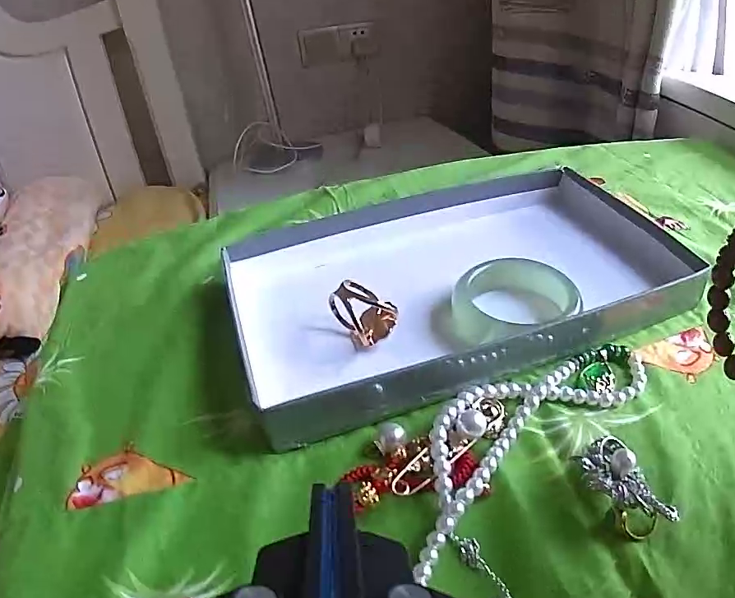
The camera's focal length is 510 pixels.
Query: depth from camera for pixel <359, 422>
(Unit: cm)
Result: 23.7
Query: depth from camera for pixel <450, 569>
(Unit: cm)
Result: 17.8
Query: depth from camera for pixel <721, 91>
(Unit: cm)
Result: 57.0
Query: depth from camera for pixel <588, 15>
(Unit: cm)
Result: 73.4
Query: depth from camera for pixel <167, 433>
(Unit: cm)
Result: 25.1
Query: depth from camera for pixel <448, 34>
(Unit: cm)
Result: 104.5
